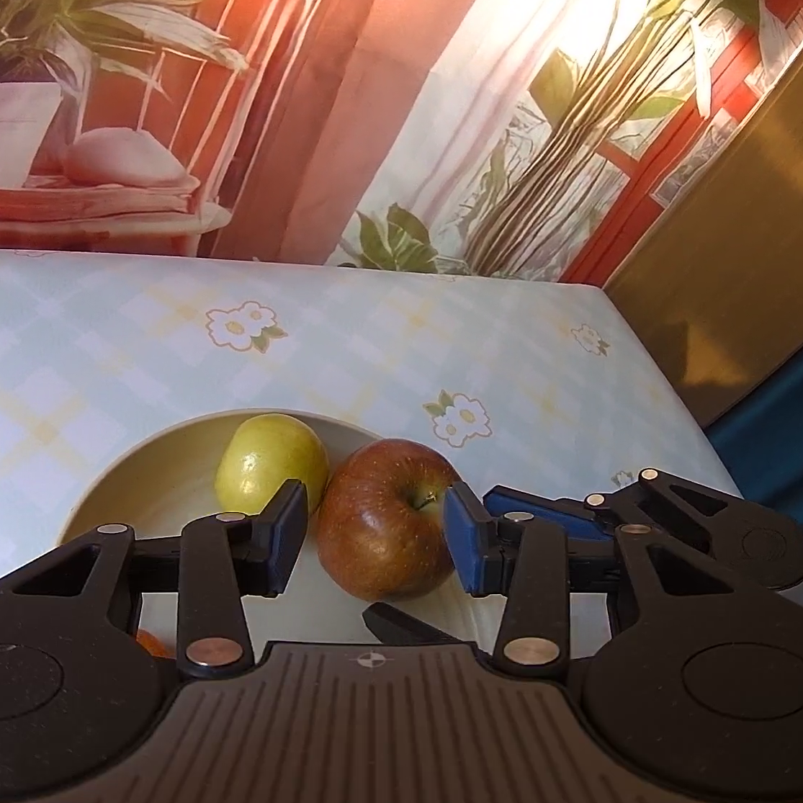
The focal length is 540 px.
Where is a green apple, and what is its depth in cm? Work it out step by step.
Position in the image: (273, 449)
Endpoints: (220, 463), (328, 463)
Apparent size = 328 - 220 = 108 px
Actual size ≈ 4.1 cm
Distance = focal length * actual size / apparent size = 540 * 4.1 / 108 = 20.5 cm
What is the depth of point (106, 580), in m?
0.07
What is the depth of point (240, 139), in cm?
35.8
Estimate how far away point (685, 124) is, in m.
0.47
